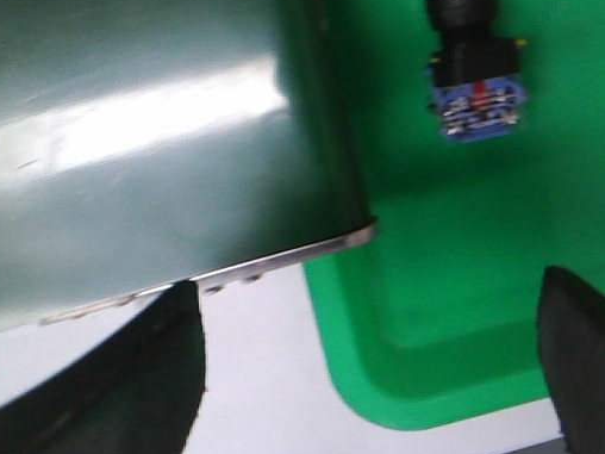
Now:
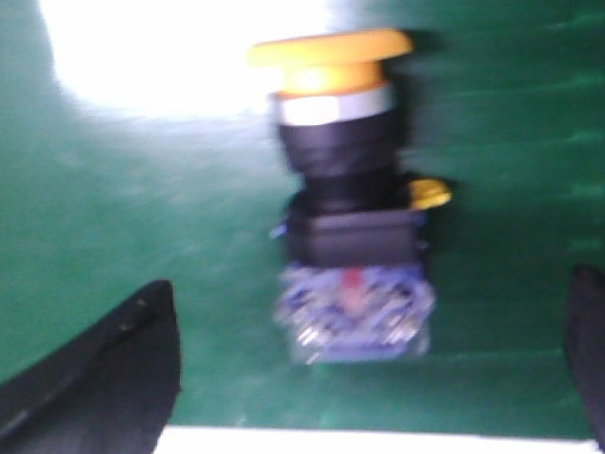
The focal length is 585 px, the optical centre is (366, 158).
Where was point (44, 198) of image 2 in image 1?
out of view
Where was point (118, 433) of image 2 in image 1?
on the gripper
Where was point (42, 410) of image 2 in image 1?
on the gripper
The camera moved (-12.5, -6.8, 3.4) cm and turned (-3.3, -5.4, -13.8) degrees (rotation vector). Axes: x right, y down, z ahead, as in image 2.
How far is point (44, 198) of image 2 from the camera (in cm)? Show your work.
Match in image 1: out of view, so can't triangulate
Estimated depth ≈ 19.1 cm
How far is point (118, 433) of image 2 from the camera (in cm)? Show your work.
Match in image 1: it moves with the camera, so can't triangulate
Estimated depth ≈ 8.9 cm
